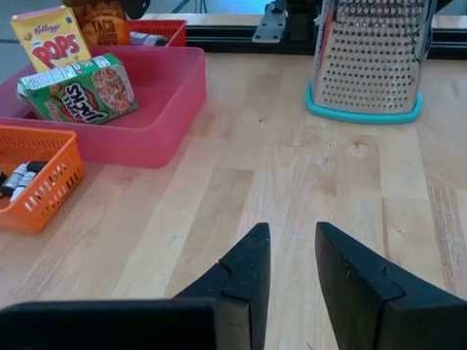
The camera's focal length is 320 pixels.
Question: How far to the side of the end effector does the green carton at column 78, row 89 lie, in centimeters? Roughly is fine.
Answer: 24 centimeters left.

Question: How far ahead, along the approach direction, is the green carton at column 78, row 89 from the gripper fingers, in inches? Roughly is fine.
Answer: That'd be 12 inches.

